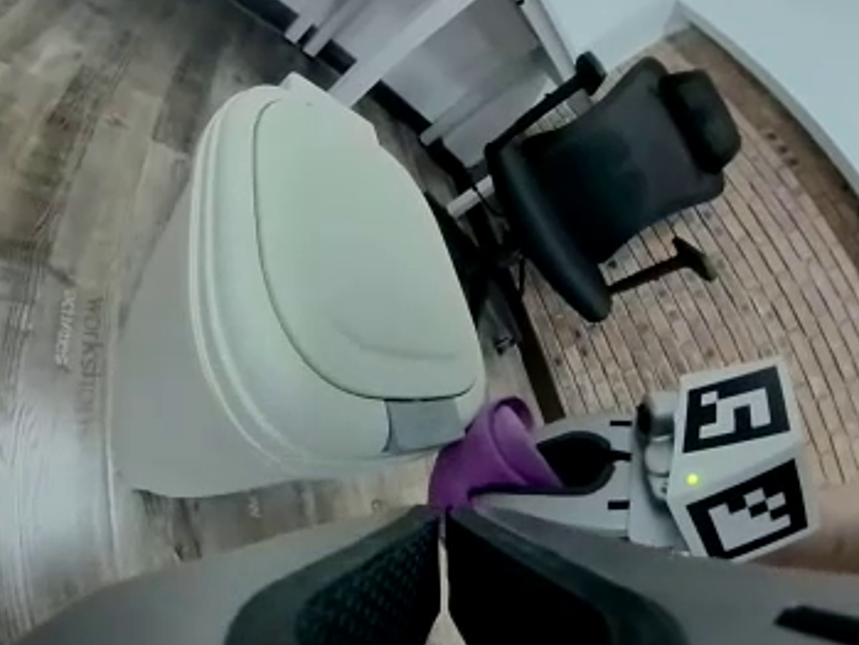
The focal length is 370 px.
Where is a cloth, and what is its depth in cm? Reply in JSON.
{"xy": [488, 451], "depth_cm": 22.3}
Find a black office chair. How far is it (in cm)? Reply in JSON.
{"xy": [611, 180], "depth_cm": 109.8}
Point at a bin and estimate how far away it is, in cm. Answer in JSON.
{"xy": [318, 289], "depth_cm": 18.0}
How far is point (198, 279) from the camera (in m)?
0.162
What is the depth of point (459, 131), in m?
1.713
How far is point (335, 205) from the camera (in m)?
0.222
